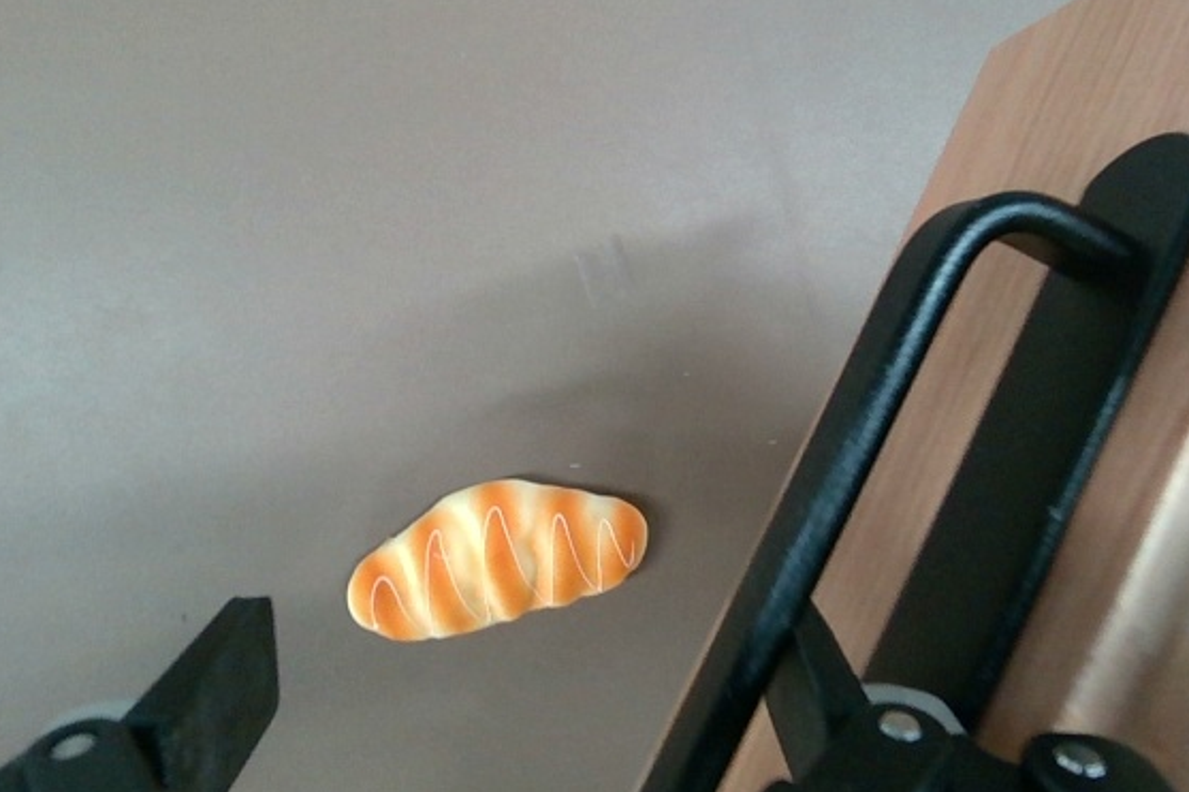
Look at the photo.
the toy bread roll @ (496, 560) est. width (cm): 6.2
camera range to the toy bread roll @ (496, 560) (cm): 36.5
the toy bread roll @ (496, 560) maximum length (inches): 5.3
